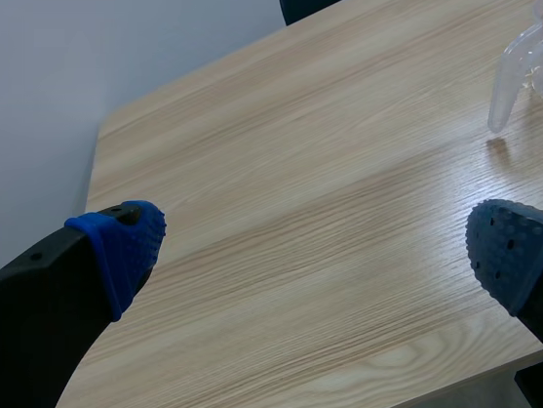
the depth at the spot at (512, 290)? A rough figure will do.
Estimated at 4 inches.
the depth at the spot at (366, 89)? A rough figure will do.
Estimated at 18 inches.
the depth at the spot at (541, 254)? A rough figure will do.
Estimated at 3 inches.
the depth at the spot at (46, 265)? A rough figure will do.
Estimated at 3 inches.
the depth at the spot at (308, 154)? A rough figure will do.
Estimated at 17 inches.
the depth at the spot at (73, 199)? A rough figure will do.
Estimated at 25 inches.
